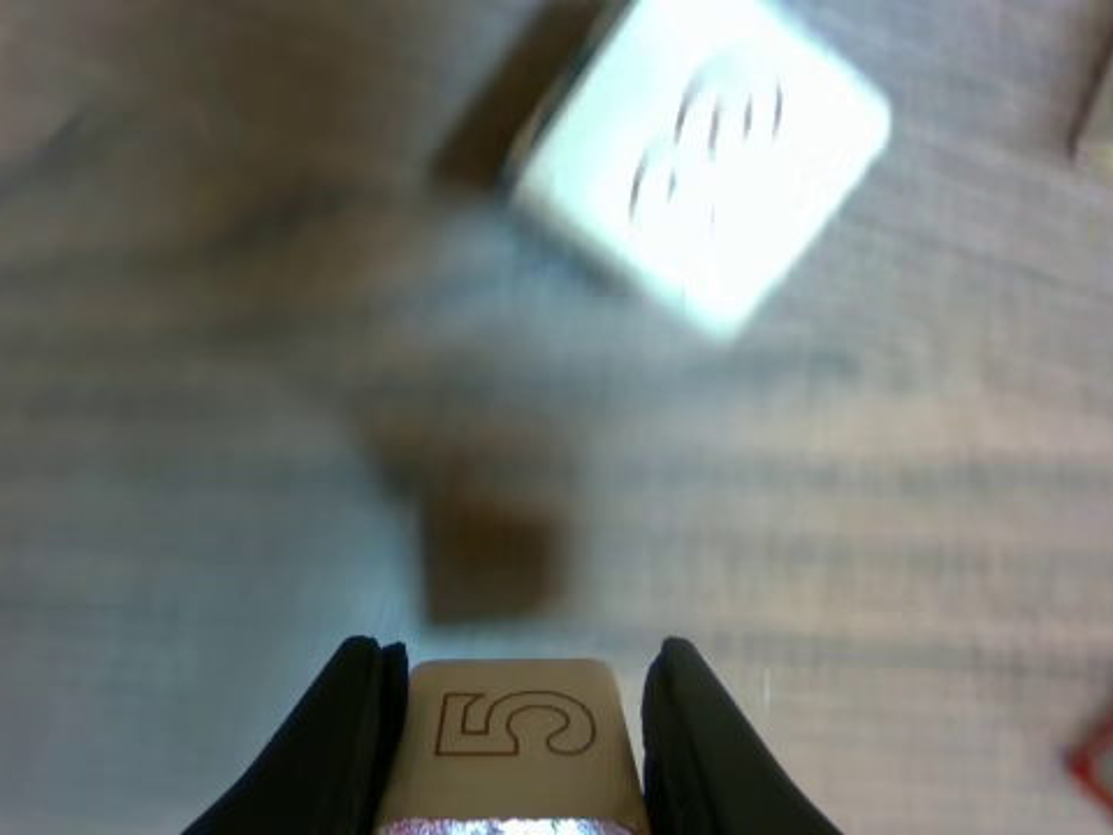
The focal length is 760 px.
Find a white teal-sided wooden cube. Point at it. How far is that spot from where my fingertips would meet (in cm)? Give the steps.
Where the fingertips would meet: pixel (488, 686), depth ~ 9.5 cm
White teal-sided wooden cube: pixel (703, 151), depth ~ 7.7 cm
Ahead = object depth - fingertip depth = 7.7 - 9.5 = -1.8 cm
Right of the fingertips ~ 2.2 cm
Down from the fingertips ~ -6.1 cm
Straight-line distance = sqrt(ahead**2 + right**2 + down**2) = sqrt((-1.8)**2 + 2.2**2 + (-6.1)**2) = 6.7 cm
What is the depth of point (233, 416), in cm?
11.3
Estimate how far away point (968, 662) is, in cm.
14.1
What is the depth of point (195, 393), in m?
0.112
